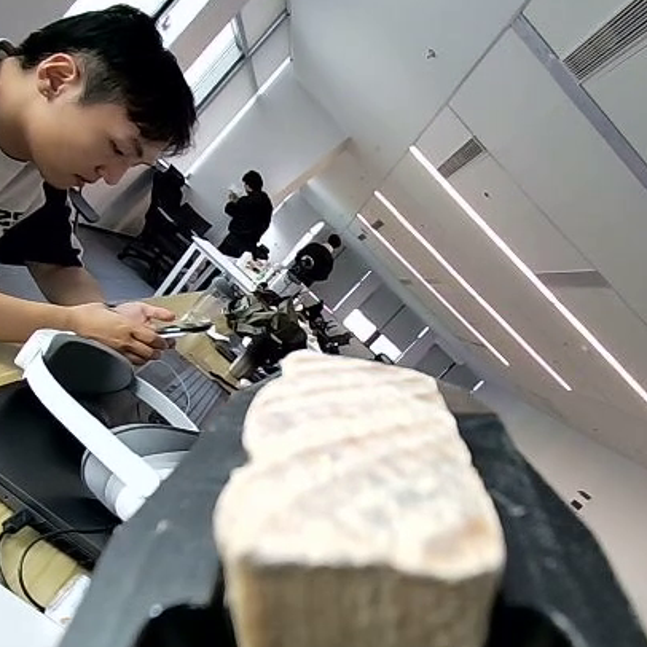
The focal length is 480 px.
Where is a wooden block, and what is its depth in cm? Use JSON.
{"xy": [356, 525], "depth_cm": 5.8}
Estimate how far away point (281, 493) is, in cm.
6.2
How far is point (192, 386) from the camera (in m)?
1.074
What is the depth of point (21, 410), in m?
0.545
